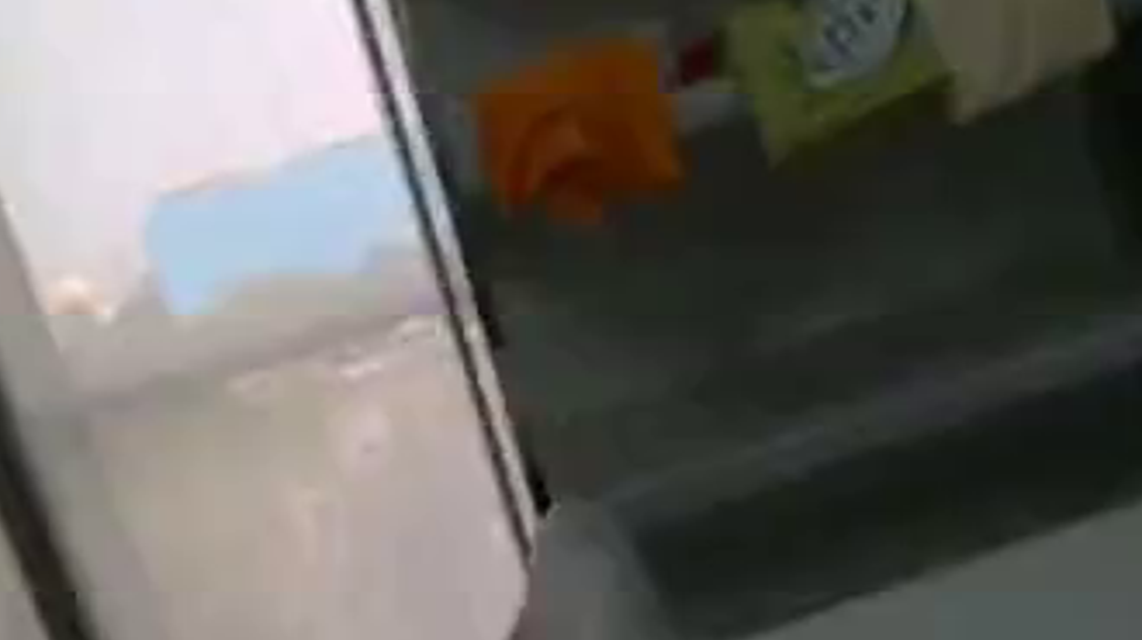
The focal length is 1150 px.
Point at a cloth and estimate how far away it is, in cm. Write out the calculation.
Pixel: (572, 119)
Edges: (481, 162), (671, 111)
Size in pixels = sqrt((671 - 481)**2 + (162 - 111)**2) = 197 px
Physical size ~ 18.9 cm
Depth = focal length * physical size / size in pixels = 1150 * 18.9 / 197 = 110.3 cm
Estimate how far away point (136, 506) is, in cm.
172.1
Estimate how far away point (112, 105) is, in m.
1.597
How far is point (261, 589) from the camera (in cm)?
176.5
